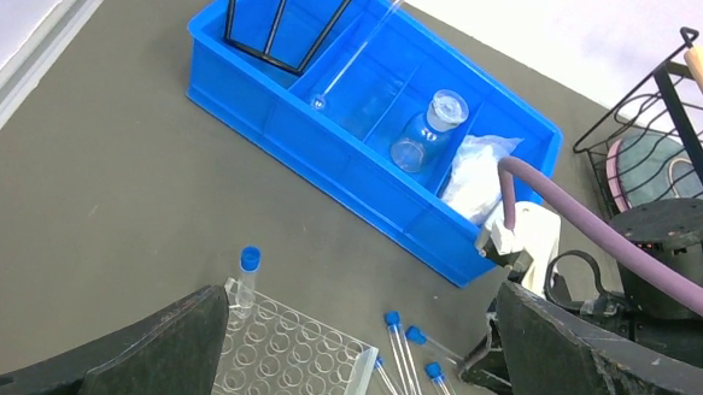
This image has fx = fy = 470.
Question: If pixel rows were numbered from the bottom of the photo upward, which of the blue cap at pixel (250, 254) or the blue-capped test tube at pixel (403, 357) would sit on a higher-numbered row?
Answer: the blue cap

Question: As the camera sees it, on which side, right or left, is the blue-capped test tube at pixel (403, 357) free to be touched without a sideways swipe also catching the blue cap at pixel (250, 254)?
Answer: right

